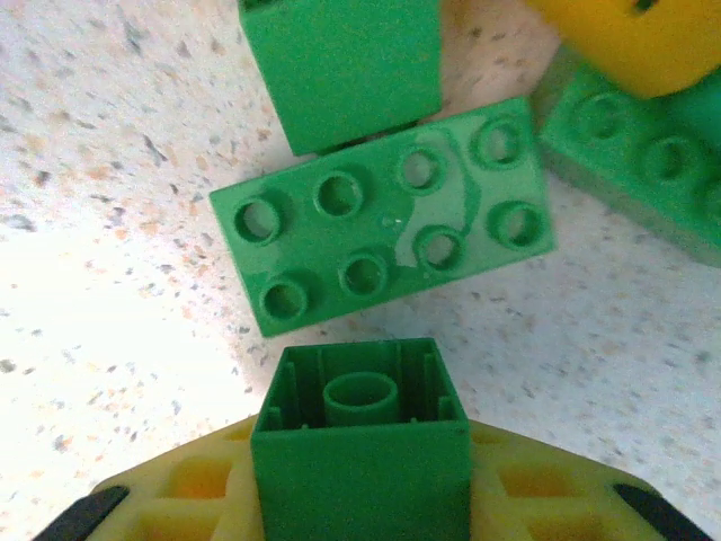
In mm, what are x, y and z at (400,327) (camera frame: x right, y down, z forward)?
(10, 13, 112)

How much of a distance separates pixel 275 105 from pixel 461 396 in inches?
3.35

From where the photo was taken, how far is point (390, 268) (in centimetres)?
8.8

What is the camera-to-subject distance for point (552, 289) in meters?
0.112

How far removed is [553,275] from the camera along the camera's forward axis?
0.366 feet

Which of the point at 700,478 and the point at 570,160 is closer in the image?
the point at 570,160

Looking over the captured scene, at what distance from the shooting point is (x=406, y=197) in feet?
0.279

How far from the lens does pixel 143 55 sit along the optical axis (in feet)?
0.310

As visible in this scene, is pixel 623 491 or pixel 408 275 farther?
pixel 408 275

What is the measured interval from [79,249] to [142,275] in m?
0.015

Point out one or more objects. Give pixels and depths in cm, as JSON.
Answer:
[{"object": "green brick", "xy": [361, 445], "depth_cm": 6.4}]

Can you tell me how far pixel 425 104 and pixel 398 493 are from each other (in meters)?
0.068

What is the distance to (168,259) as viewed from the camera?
0.344 feet

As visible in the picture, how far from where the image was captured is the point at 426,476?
0.213 ft

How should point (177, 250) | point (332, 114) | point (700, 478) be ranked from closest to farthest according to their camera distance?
point (332, 114) < point (177, 250) < point (700, 478)

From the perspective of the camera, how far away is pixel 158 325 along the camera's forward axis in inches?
4.27

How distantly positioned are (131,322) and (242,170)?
47 millimetres

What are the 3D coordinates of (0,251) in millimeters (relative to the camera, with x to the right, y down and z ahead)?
(-85, -5, 102)
